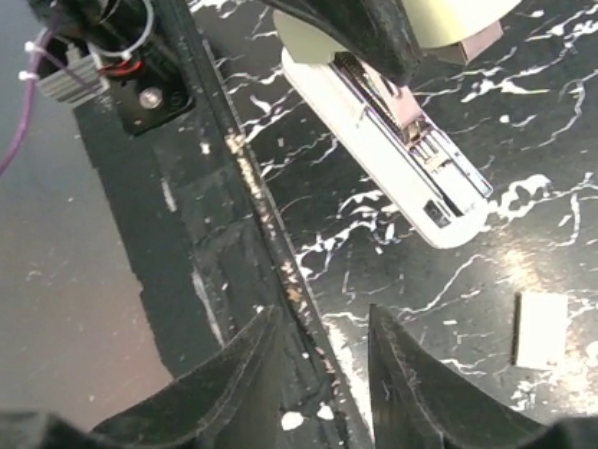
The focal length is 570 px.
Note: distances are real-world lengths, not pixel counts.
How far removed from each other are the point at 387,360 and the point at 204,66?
453 mm

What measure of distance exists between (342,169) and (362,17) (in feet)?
1.07

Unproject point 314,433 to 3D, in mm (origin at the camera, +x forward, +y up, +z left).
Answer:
(433, -163, -12)

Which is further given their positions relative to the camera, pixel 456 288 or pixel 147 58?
pixel 147 58

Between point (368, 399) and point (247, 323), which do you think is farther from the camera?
point (247, 323)

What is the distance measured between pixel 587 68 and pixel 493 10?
0.35m

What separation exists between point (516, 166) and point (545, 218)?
4.5 centimetres

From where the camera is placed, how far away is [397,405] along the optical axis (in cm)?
8.3

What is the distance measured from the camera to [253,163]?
0.49 metres

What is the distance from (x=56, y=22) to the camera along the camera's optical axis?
443mm

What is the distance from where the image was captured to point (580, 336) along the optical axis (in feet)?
1.29

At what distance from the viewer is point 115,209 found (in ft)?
1.68

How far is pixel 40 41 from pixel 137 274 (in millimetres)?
233

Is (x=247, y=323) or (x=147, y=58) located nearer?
(x=247, y=323)

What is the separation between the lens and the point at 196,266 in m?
0.48

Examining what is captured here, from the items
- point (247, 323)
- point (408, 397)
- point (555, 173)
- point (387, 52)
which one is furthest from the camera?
point (247, 323)

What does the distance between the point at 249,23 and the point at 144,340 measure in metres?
0.29

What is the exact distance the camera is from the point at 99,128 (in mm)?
529

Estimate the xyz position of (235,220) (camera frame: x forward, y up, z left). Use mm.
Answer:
(481, 3, 54)

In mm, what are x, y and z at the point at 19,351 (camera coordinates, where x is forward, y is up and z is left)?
(512, -114, 250)

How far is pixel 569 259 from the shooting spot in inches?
15.95

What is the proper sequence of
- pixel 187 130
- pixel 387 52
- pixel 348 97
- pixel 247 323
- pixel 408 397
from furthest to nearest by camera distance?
pixel 187 130 > pixel 247 323 > pixel 348 97 > pixel 387 52 > pixel 408 397

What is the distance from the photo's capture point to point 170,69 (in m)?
0.52
